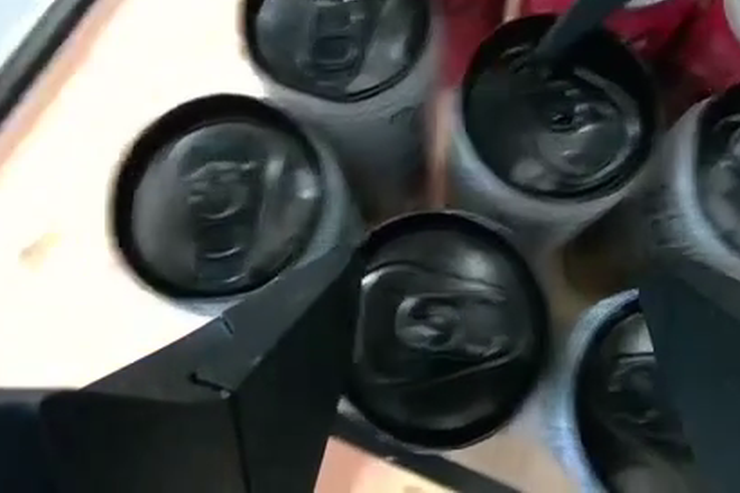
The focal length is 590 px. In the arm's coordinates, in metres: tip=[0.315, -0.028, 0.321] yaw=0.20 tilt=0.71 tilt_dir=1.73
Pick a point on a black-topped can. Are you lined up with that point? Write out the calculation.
Black-topped can: at (443, 322)
Where the gripper would land if lowered vertically: (494, 298)
Gap right in the picture ≈ -0.012 m
Gap up in the picture ≈ -0.006 m
Picture right, in the arm's axes = (cos(yaw), sin(yaw)) = (cos(0.20), sin(0.20)) = (0.980, 0.199)
Picture up, in the arm's axes = (-sin(yaw), cos(yaw)) = (-0.199, 0.980)
Move = gap right · picture right + gap up · picture up = -0.012 · (0.980, 0.199) + (-0.006) · (-0.199, 0.980) = (-0.011, -0.008) m
New position = tip + move = (0.315, -0.028) + (-0.011, -0.008) = (0.304, -0.036) m
Distance to move = √((-0.011)² + (-0.008)²) = 0.014 m
Lined up (within 0.02 m)? 0.014 < 0.02, so yes
